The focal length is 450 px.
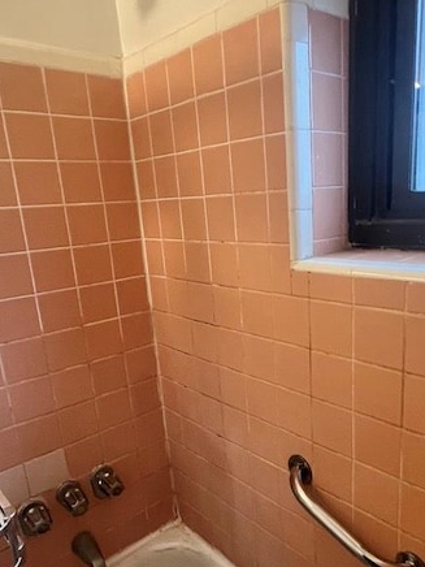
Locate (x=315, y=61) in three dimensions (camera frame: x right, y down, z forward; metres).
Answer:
(0.21, -0.43, 0.93)

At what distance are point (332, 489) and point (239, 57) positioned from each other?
92 cm

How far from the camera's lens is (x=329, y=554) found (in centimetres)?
95

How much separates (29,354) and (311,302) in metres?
0.74

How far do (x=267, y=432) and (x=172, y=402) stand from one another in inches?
16.5

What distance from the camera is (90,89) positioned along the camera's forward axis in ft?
4.15

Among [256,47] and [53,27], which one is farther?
[53,27]

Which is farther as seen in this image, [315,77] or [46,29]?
[46,29]

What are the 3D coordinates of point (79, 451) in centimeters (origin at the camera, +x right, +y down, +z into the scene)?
(-37, 48, 129)

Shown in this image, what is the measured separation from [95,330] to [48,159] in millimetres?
455

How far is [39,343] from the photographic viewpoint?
1.22m

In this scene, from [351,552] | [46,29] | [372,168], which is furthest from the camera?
[46,29]

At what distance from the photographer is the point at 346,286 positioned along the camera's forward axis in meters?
0.82

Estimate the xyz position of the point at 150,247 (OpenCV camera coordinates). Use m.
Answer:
(-0.17, -0.09, 1.35)

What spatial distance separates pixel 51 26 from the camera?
1.20 metres

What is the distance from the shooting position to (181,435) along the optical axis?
139 cm

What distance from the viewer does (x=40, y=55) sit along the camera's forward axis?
3.91 ft

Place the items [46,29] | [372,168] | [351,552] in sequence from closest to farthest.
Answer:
[351,552]
[372,168]
[46,29]

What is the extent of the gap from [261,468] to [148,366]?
49 cm

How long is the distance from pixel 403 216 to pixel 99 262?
2.62 ft

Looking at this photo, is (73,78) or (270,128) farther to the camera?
(73,78)

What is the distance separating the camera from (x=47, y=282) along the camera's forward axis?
1221mm

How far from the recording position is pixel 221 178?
1.06 m
